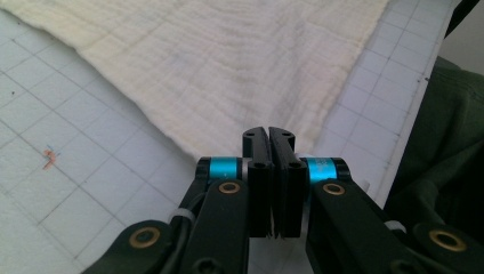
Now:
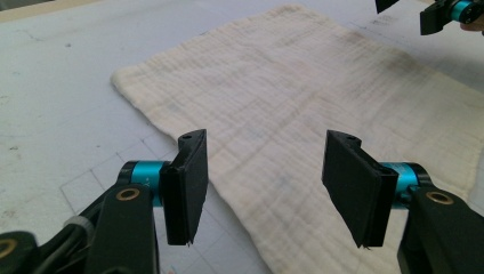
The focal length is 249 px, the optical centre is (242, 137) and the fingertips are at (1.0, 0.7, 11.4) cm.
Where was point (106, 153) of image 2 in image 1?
out of view
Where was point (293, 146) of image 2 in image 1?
[189, 24]
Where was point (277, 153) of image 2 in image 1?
[171, 32]
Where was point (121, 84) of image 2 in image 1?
out of view
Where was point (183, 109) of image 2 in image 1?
[61, 2]
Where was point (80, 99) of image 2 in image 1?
out of view
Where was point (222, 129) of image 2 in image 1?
[108, 17]
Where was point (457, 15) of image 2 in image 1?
out of view
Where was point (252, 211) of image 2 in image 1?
[139, 86]
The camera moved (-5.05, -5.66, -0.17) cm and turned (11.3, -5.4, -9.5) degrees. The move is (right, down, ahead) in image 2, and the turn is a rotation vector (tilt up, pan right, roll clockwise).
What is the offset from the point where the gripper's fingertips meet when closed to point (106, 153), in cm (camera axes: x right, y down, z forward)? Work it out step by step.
In image 1: out of view, so can't triangulate
Depth ≈ 18.0 cm
Right of the camera = (x - centre x) * depth / focal length = (106 - 242) * 18.0 / 249 = -9.8 cm
Down from the camera = (y - centre y) * depth / focal length = (153 - 137) * 18.0 / 249 = 1.2 cm
Offset = (right, down, depth) - fingertips = (-9.8, 1.2, 18.0) - (1.0, 0.7, 11.4) = (-10.8, 0.5, 6.6) cm
Between the fingers? no
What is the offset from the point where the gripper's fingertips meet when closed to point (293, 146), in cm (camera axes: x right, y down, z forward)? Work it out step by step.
In image 1: (189, 24)
Lens distortion: small
With the camera's turn undone = (189, 24) rotated by (-11.3, 5.4, 9.5) degrees = (230, 75)
Shift in y = 75 - 146 = -71 px
Pixels from centre = 75 - 137 = -62 px
Depth = (focal length * move down - pixels from centre * move ahead) / shift = (249 * (-5.66) - (-62) * (-0.17)) / (-71) = (-1409.34 - 10.54) / (-71) = -1419.88 / (-71) = 20.0 cm
Right of the camera = (x - centre x) * depth / focal length = (293 - 242) * 20.0 / 249 = 4.1 cm
Down from the camera = (y - centre y) * depth / focal length = (146 - 137) * 20.0 / 249 = 0.7 cm
Offset = (right, down, depth) - fingertips = (4.1, 0.7, 20.0) - (1.0, 0.7, 11.4) = (3.1, 0.0, 8.6) cm
Between the fingers? no
